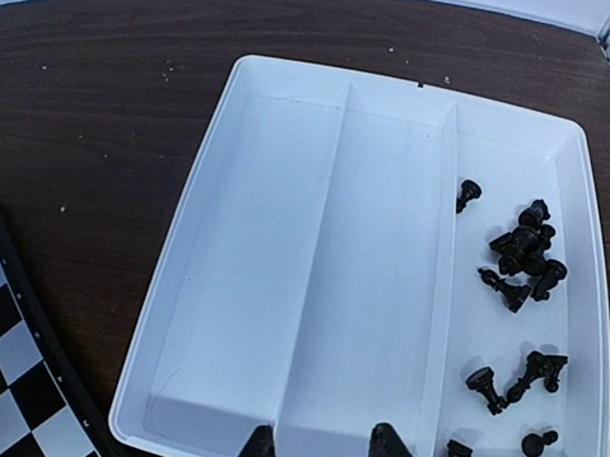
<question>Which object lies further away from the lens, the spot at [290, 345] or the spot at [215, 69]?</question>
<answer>The spot at [215, 69].</answer>
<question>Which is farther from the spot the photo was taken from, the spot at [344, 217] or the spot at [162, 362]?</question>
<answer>The spot at [344, 217].</answer>
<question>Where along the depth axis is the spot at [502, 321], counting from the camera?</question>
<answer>254 millimetres.</answer>
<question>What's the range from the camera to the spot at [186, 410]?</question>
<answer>228 millimetres.</answer>
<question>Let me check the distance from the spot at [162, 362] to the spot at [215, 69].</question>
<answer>245 millimetres.</answer>
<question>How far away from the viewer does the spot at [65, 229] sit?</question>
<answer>281 millimetres.</answer>
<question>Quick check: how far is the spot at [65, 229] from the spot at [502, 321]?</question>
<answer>306 millimetres.</answer>
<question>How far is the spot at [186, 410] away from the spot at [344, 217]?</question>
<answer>158 millimetres.</answer>
